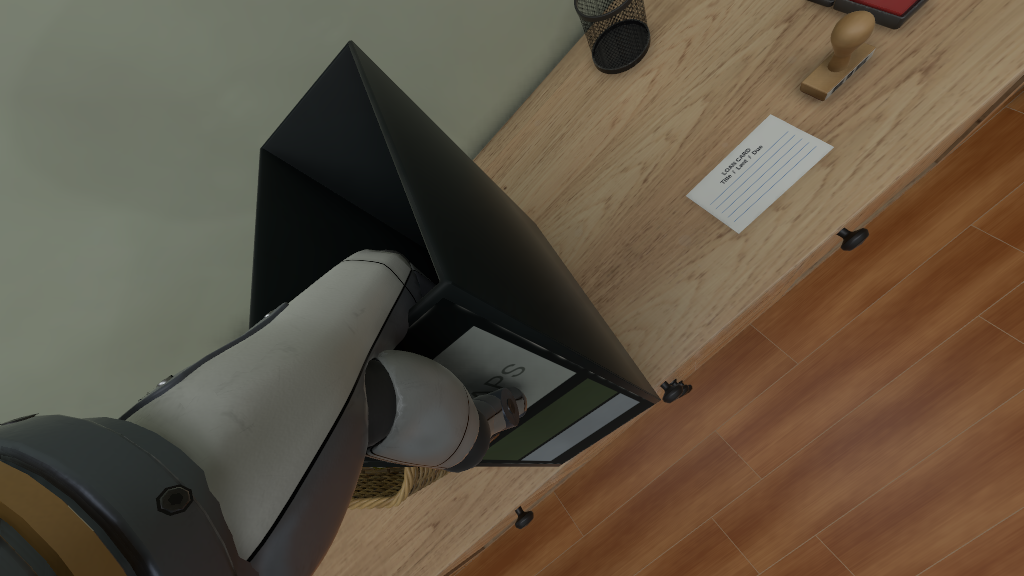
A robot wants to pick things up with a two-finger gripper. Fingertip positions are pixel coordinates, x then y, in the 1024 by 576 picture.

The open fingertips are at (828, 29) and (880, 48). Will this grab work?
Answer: Yes

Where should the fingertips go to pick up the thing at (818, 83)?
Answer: [[801, 58], [893, 28]]

